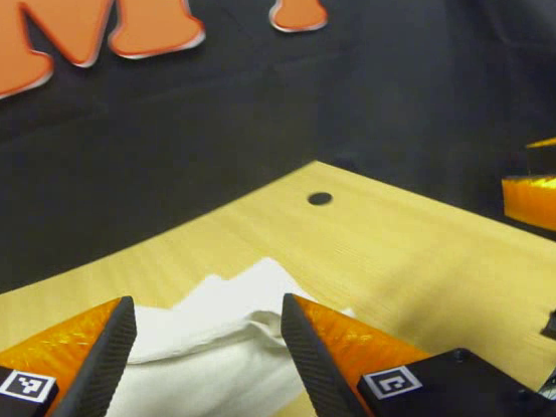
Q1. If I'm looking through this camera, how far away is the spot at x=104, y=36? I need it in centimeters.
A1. The spot at x=104, y=36 sits about 34.1 centimeters away.

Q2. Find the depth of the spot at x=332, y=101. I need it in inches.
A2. Its depth is about 24.6 inches.

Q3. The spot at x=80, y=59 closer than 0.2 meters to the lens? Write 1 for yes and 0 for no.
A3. 0

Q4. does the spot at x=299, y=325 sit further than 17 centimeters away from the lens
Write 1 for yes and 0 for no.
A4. 0

